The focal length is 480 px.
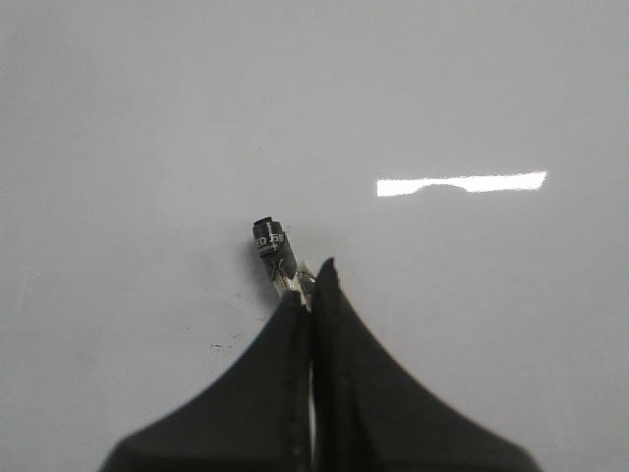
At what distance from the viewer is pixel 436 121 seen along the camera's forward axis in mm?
333

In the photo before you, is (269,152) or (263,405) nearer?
(263,405)

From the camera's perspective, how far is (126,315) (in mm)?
347

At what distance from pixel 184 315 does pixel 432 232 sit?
185mm

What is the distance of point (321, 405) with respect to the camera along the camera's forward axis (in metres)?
0.103

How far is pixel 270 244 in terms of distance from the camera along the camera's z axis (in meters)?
0.309

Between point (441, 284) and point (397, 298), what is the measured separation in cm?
3.2

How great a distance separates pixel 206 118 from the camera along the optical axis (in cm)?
34.1

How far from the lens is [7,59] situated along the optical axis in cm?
34.7

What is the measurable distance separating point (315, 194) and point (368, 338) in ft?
0.803

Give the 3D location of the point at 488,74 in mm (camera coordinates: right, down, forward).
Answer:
(118, -95, 330)

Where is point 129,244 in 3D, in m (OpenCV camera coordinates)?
(-0.133, 0.022, 0.346)

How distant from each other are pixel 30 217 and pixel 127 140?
0.090m

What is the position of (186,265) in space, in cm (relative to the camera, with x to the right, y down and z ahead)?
(-9.2, 3.6, 34.4)

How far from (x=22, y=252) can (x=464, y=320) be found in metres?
0.318

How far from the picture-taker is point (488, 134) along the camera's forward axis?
331 millimetres

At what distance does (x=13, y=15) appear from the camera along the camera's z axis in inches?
13.63

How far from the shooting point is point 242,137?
13.41 inches

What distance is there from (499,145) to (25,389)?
1.247 ft

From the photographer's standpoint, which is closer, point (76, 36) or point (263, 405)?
point (263, 405)

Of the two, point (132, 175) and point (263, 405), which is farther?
point (132, 175)
